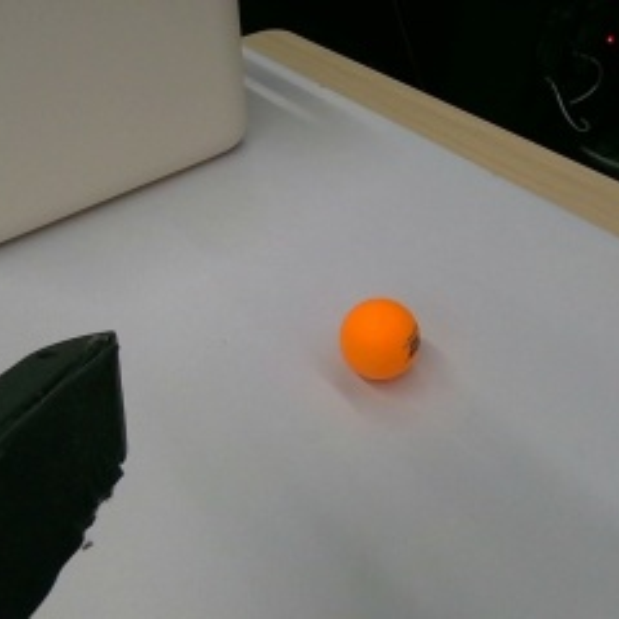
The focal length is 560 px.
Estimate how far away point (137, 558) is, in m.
0.22
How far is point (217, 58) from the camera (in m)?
0.37
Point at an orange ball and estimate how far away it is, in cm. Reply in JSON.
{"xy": [383, 339], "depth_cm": 26.1}
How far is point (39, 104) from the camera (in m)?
0.32
